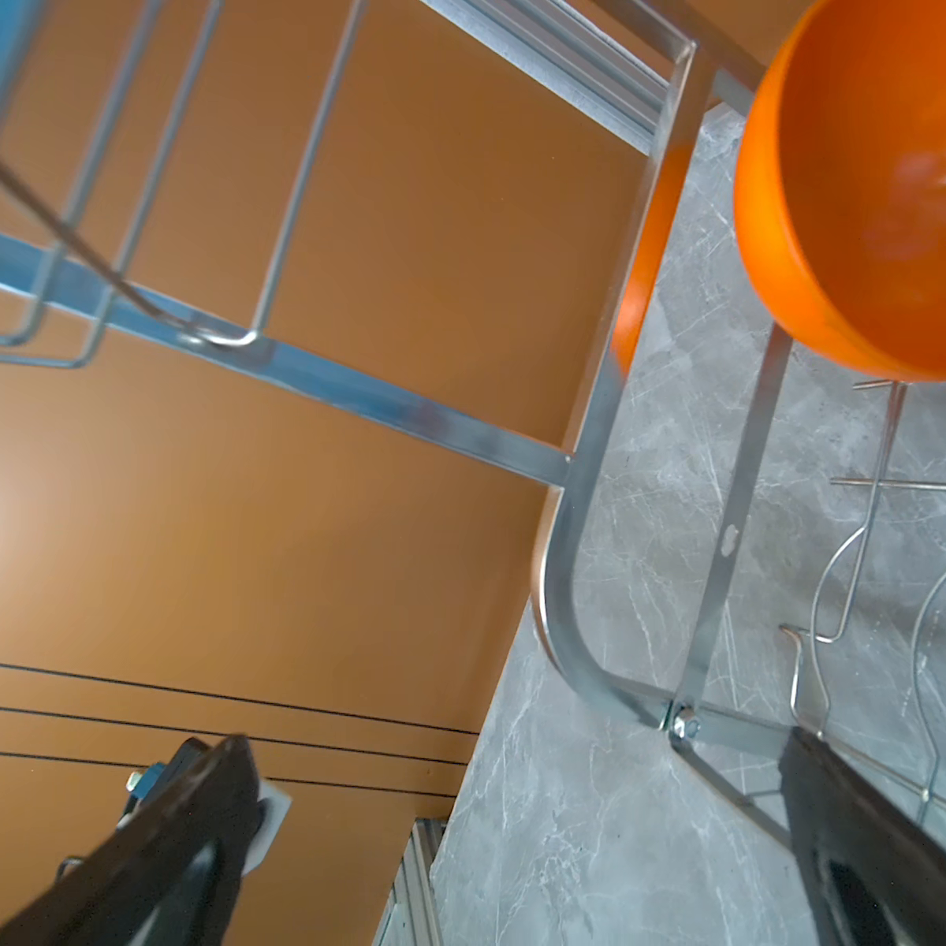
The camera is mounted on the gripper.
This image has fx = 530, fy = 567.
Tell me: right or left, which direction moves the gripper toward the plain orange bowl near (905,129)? right
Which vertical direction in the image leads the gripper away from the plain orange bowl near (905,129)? down
